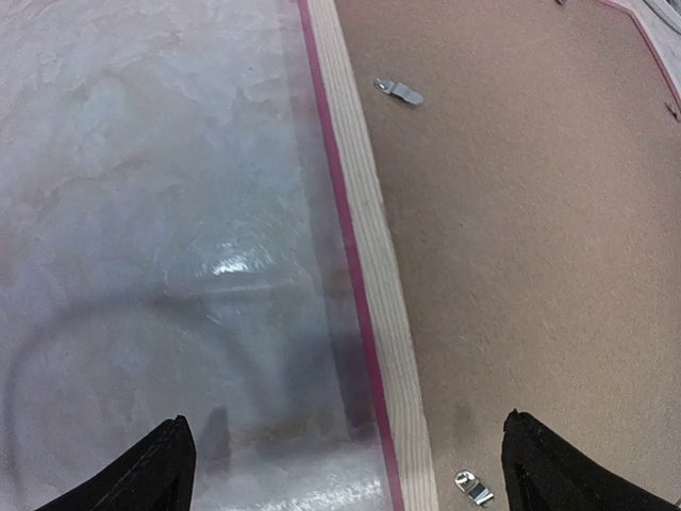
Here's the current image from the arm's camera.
<question>which one closer to camera, the surface at (271, 419) or the surface at (621, 195)?
a) the surface at (271, 419)
b) the surface at (621, 195)</question>
<answer>a)</answer>
<question>Distance of the surface at (614, 213) from the lens?
a) 17.4 cm
b) 34.3 cm
c) 67.7 cm
d) 8.8 cm</question>
<answer>a)</answer>
<question>Which is nearer in depth, the surface at (578, 327) or the surface at (232, 472)?
a) the surface at (578, 327)
b) the surface at (232, 472)</question>
<answer>b)</answer>
<question>How far is the surface at (248, 193) from where the picture was taken?
a) 3.3 cm
b) 7.1 cm
c) 15.4 cm</question>
<answer>c)</answer>
